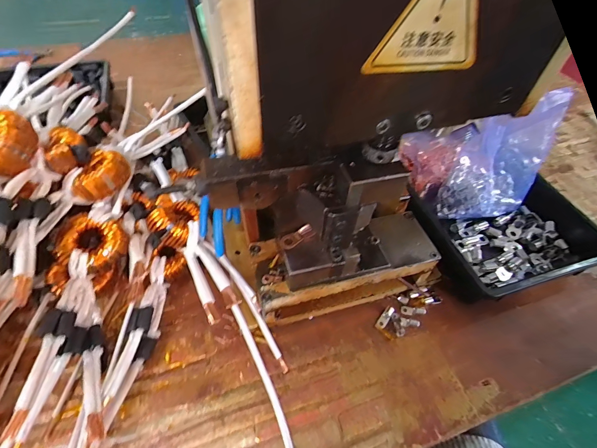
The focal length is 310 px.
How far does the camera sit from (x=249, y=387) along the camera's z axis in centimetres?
38.3

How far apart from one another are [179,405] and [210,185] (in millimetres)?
278

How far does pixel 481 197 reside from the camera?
1.657 ft

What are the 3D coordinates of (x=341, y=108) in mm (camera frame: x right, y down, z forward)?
(29, -77, 208)

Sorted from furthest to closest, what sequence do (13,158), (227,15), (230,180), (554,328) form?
(554,328) → (13,158) → (230,180) → (227,15)

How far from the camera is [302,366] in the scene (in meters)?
0.401

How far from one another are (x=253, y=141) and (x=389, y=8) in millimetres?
107

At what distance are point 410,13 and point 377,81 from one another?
39 mm

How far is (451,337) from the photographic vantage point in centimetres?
42.9

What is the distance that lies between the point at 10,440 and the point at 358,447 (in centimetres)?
34.4

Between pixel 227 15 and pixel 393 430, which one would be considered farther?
pixel 393 430

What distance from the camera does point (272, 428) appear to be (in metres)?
0.357

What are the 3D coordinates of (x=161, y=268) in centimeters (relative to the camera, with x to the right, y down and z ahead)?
(-19.2, 6.2, 43.7)

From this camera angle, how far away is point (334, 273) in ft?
1.225

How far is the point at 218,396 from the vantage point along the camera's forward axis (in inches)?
14.83

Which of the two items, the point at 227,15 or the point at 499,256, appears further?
the point at 499,256

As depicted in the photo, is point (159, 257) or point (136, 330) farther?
point (159, 257)

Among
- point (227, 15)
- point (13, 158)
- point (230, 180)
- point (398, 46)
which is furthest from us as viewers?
point (13, 158)

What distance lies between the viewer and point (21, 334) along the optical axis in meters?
0.408

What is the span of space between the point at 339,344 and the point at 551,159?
648mm

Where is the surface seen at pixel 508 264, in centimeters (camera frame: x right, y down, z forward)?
(33.3, 6.5, 49.4)

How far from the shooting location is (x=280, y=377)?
39.1 cm

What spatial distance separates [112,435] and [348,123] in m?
0.410
